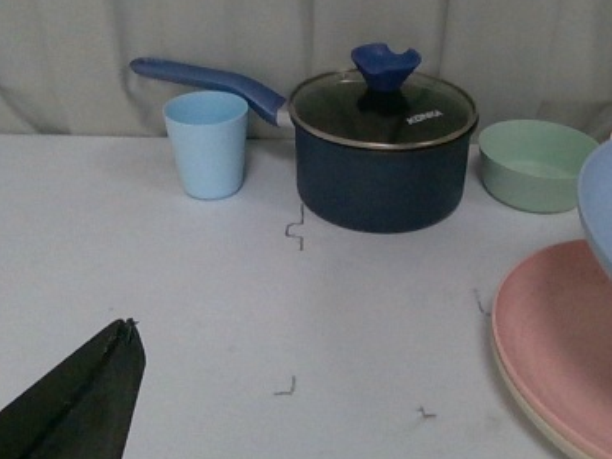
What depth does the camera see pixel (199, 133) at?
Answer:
Roughly 22.4 inches
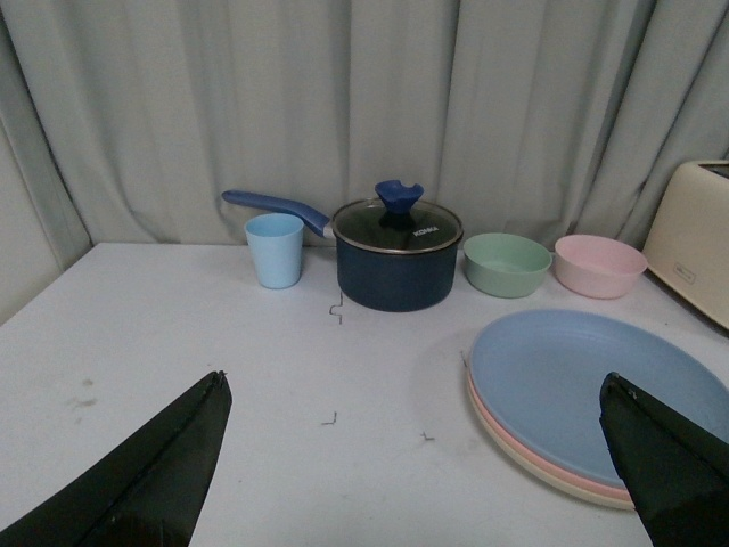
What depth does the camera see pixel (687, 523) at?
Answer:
Roughly 3.0 inches
